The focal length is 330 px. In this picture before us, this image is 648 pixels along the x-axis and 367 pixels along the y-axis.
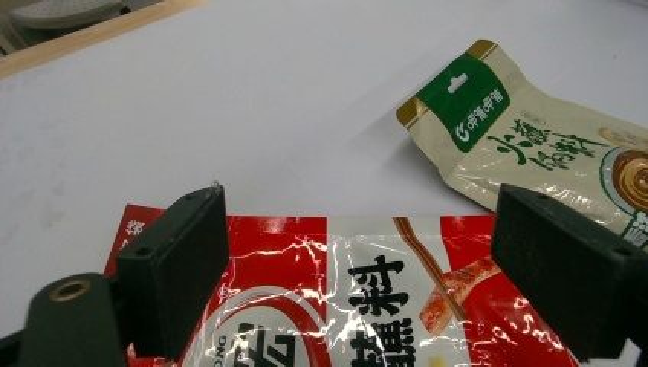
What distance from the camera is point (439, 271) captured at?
15.0cm

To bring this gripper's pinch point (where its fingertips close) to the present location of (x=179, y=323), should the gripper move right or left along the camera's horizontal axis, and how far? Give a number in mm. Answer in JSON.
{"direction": "left", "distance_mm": 42}

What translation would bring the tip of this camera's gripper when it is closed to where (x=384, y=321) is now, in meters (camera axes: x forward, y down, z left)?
(0.033, 0.054, -0.017)

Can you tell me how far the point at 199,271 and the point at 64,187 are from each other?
186mm

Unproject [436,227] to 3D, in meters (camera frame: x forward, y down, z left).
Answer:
(0.168, 0.022, -0.058)

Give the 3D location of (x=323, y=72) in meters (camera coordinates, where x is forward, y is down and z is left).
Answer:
(0.271, -0.090, -0.001)

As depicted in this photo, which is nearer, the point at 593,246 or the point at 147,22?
the point at 593,246

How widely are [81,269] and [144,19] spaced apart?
315 millimetres

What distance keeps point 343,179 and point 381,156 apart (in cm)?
3.1

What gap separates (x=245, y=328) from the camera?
5.75 inches

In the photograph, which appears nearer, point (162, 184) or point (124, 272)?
point (124, 272)

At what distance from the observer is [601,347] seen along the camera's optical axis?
0.217 ft

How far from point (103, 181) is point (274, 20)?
0.712 feet

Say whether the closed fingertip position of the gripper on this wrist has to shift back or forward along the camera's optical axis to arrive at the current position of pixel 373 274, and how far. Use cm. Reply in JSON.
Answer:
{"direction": "forward", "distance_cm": 4.5}

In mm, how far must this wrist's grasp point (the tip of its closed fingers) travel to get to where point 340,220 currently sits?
63

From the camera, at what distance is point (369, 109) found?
24.2cm

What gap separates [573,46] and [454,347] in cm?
28.6

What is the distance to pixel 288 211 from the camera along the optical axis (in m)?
0.191

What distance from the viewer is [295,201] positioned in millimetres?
195

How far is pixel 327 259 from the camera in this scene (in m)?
0.164

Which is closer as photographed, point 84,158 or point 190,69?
point 84,158

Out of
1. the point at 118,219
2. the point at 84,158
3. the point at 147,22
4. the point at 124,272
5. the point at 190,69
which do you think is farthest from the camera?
the point at 147,22

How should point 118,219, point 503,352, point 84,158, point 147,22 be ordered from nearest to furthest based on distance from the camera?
point 503,352, point 118,219, point 84,158, point 147,22

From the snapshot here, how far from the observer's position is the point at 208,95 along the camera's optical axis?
259 mm

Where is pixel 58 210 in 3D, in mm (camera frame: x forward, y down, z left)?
(197, 16, 158)

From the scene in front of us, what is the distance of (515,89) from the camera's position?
24.1 cm

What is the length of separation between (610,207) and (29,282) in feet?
0.978
